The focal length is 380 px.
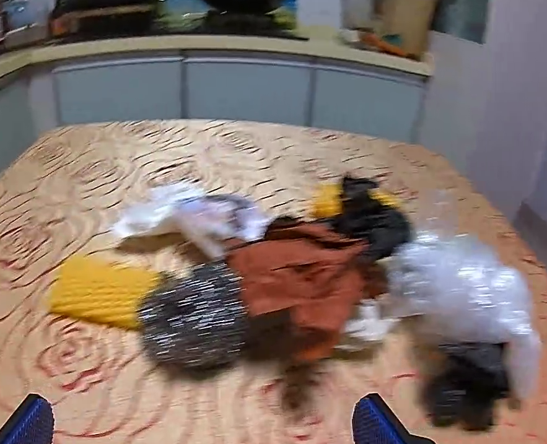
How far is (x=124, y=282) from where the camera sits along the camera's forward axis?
0.766ft

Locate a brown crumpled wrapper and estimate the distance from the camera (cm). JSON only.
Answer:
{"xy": [300, 280], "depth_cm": 18.2}

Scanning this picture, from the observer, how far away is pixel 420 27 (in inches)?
41.46

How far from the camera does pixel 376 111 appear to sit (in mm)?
1151

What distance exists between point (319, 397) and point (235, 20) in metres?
1.267

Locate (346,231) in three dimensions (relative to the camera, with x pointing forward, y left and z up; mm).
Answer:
(266, -51, -6)

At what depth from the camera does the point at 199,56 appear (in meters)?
0.968

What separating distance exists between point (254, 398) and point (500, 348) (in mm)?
158

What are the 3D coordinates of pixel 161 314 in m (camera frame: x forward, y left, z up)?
(0.195, 0.060, -0.049)

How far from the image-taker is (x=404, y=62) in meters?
1.076

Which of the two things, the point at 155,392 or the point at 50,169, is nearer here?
the point at 155,392

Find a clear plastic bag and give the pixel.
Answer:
[461, 292]

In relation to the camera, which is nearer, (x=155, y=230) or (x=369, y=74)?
(x=155, y=230)

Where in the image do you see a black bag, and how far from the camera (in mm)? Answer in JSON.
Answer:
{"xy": [467, 385], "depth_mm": 183}

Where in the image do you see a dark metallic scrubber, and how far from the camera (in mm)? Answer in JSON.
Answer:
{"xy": [194, 323], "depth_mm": 187}

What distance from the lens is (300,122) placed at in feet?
3.690

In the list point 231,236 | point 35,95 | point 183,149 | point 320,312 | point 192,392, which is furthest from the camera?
point 35,95

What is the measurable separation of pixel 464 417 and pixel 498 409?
1.54 inches

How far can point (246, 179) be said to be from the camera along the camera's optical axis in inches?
16.28

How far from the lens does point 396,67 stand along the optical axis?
108.2cm

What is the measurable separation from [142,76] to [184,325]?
3.093ft
